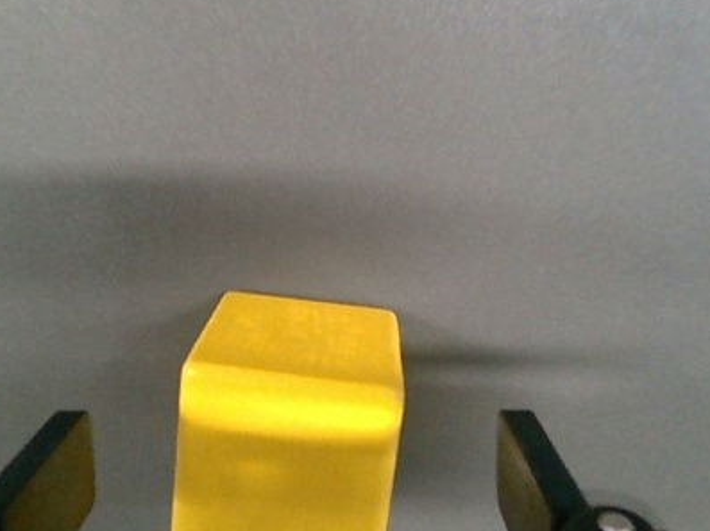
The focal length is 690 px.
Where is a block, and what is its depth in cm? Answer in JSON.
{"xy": [287, 447], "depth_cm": 14.4}
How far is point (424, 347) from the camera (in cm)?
19.8
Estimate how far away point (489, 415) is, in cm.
20.1
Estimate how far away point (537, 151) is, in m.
0.187
